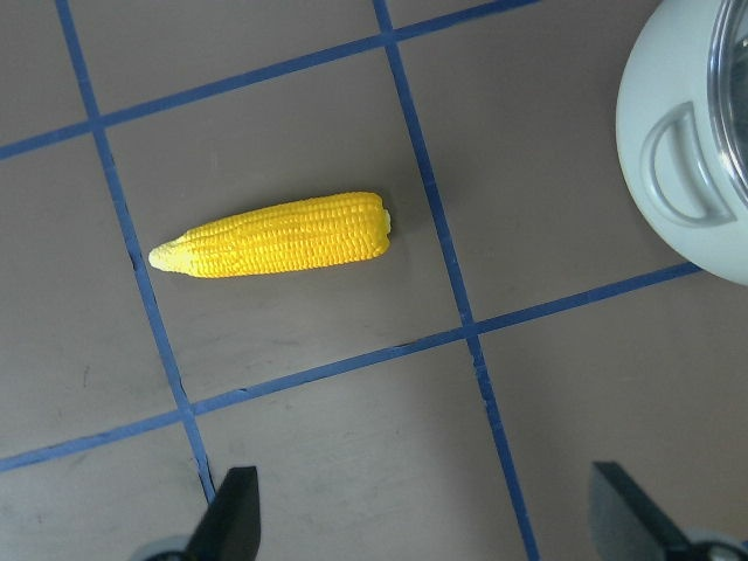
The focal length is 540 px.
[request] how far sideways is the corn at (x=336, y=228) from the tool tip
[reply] Probably 4.2 cm to the left.
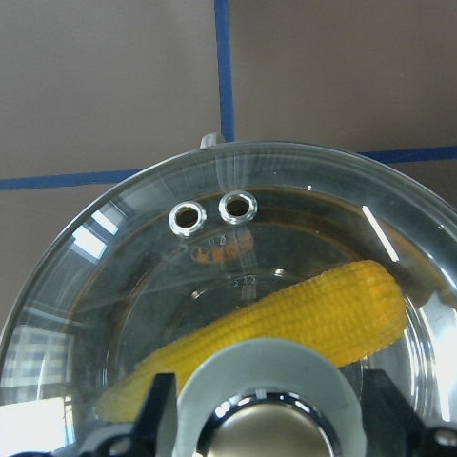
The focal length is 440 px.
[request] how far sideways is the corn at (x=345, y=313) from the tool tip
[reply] Probably 4.5 cm to the right.
